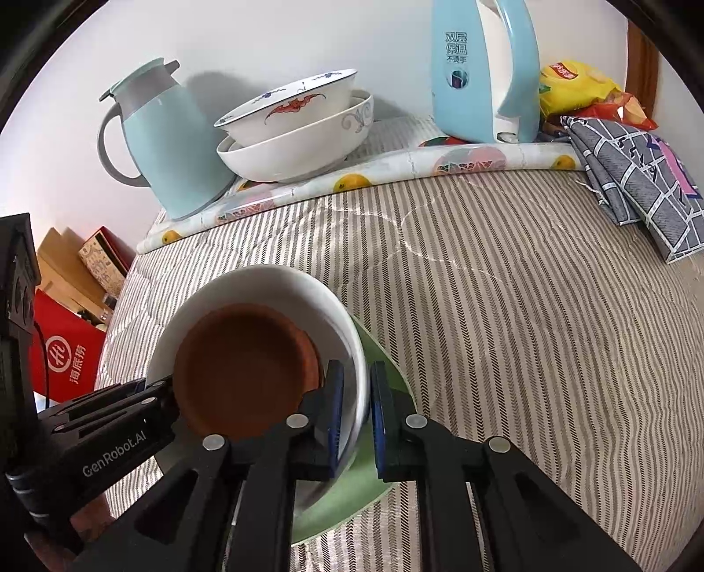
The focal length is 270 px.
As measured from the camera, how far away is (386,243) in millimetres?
218

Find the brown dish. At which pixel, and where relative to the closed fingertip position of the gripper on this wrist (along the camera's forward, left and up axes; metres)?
[242,370], offset (-0.008, 0.057, 0.002)

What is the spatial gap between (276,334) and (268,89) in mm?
394

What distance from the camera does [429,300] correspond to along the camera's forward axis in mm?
185

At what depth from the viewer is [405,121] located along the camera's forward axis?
1.114 ft

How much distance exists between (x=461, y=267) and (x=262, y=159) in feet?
0.680

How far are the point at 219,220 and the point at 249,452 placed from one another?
0.285 meters

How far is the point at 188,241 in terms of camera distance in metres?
0.297

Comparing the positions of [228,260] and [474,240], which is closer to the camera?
[474,240]

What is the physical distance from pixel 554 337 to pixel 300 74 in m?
0.443

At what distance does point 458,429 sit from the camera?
137mm

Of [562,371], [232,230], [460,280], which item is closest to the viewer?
[562,371]

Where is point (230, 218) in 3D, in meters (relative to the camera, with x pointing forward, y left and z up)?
(0.279, 0.147, 0.094)

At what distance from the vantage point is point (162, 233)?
0.292 meters

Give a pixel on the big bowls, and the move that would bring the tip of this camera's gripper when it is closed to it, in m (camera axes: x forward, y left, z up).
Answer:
[299,132], offset (0.075, 0.053, 0.186)

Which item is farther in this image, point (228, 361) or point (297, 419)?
point (228, 361)

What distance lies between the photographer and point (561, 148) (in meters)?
0.206

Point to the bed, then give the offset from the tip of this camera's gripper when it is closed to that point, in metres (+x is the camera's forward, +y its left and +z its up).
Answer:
(506, 308), offset (0.039, -0.102, 0.031)

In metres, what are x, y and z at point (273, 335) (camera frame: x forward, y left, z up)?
(0.124, 0.040, -0.017)

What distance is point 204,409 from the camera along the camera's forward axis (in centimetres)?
10.6
